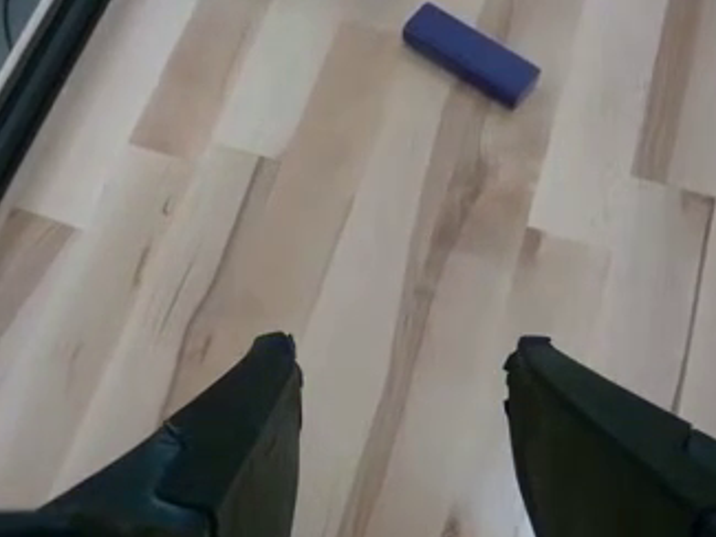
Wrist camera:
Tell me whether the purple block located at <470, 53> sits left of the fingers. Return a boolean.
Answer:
false
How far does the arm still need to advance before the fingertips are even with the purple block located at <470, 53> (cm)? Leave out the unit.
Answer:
30.1
